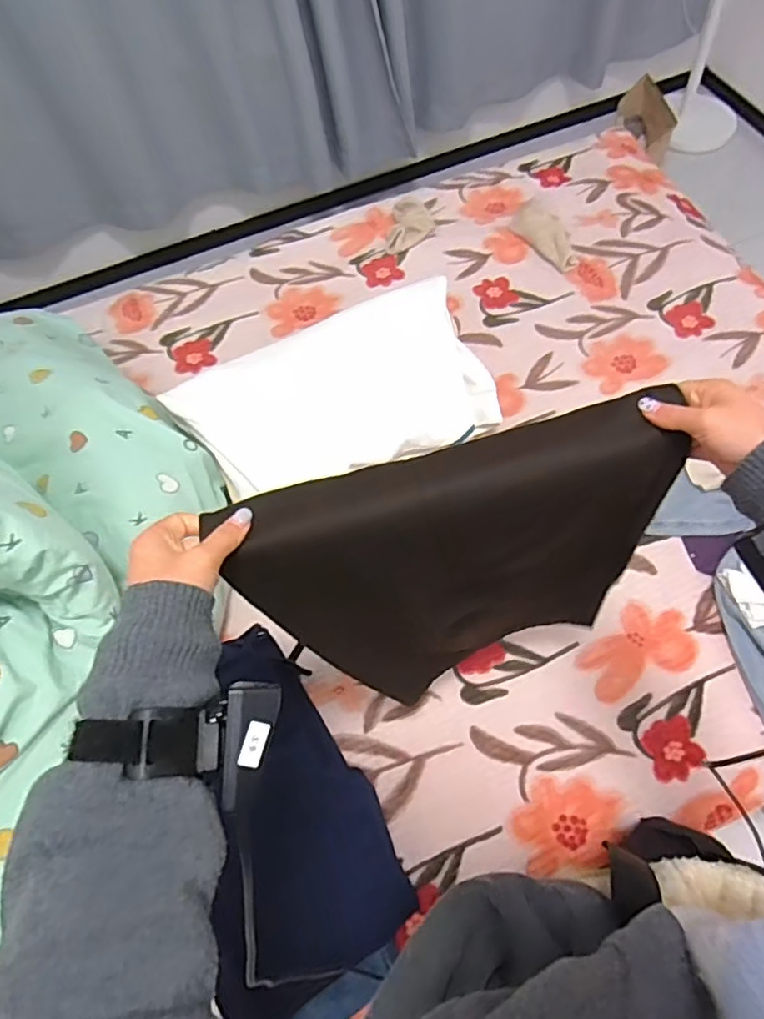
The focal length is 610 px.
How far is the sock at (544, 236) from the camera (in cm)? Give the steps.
Edge pixels: (518, 209), (576, 263)
True size: about 18.2 cm
Size in pixels = sqrt((576 - 518)^2 + (263 - 209)^2) = 79 px
Distance = focal length * true size / size in pixels = 610 * 18.2 / 79 = 140.5 cm
